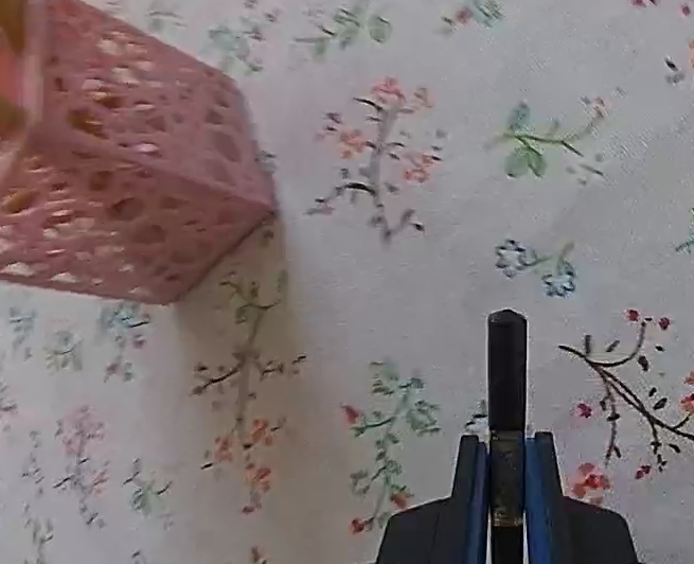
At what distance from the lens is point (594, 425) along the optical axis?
0.505 feet

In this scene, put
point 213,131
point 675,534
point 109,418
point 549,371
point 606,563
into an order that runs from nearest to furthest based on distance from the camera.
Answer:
point 606,563 → point 675,534 → point 549,371 → point 213,131 → point 109,418

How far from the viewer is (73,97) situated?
16.8cm

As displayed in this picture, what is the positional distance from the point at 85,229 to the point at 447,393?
12.3 centimetres

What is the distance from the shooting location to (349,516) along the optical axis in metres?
0.194

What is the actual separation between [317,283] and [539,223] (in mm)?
77

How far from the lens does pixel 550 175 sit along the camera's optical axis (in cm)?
17.2

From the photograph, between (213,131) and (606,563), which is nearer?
(606,563)

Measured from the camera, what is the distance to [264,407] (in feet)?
0.722

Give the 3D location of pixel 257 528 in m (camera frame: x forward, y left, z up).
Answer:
(0.215, 0.034, -0.084)

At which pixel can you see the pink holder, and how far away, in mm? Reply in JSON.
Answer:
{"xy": [126, 170], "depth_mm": 182}

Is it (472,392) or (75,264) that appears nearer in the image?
(472,392)

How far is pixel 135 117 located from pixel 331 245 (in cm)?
7.6

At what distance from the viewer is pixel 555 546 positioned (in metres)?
0.081

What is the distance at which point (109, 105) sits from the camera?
0.591 feet

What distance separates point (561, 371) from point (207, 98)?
0.158 m

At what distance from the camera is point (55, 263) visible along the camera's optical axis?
0.205 meters

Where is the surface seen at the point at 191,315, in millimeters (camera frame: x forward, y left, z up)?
(250, 61, -12)
